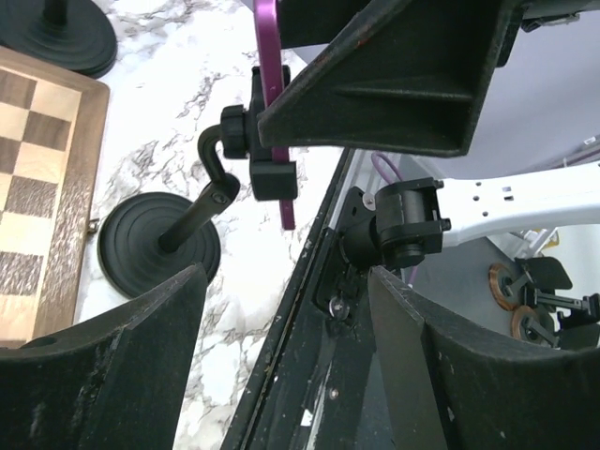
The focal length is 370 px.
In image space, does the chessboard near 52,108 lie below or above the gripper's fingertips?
above
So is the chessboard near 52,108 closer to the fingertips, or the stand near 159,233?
stand
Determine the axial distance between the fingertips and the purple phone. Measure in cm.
5.3
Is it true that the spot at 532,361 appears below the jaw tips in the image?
yes
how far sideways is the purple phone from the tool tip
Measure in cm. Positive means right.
-0.5
